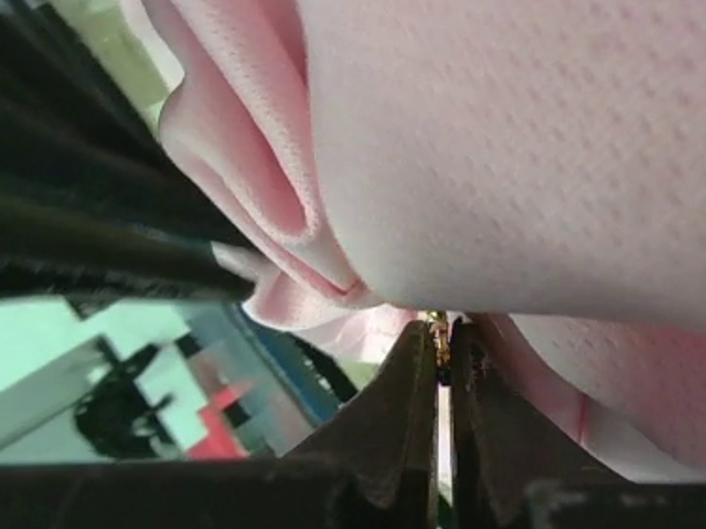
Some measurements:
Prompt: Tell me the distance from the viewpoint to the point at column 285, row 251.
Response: about 13.4 cm

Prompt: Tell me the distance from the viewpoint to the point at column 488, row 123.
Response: about 7.5 cm

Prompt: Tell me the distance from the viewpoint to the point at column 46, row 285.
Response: about 13.2 cm

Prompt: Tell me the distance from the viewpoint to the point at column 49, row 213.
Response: about 13.1 cm

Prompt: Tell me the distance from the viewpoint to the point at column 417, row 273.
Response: about 9.4 cm

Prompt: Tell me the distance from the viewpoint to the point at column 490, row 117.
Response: about 7.4 cm

